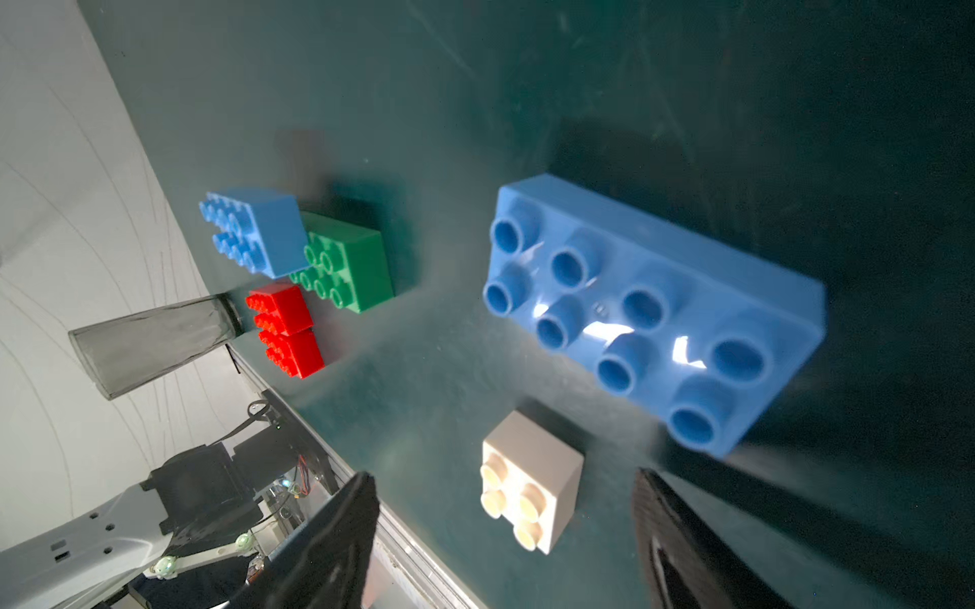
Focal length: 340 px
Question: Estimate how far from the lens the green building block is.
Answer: 15.1 centimetres or so.

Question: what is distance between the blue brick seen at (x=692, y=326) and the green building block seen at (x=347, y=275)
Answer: About 13.5 centimetres.

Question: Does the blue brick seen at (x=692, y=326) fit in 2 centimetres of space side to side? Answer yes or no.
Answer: no

